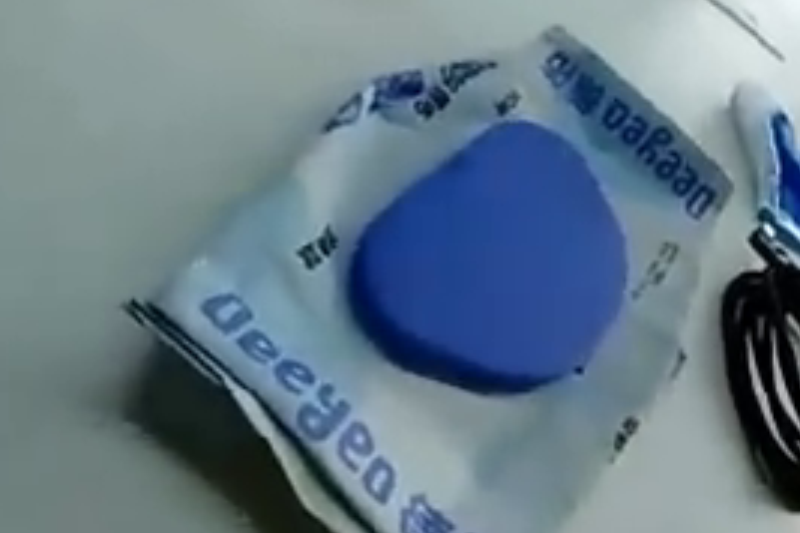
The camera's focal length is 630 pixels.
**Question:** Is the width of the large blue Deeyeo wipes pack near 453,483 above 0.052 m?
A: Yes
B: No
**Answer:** A

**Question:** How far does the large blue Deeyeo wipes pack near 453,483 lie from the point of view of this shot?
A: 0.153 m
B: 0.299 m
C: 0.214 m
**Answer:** A

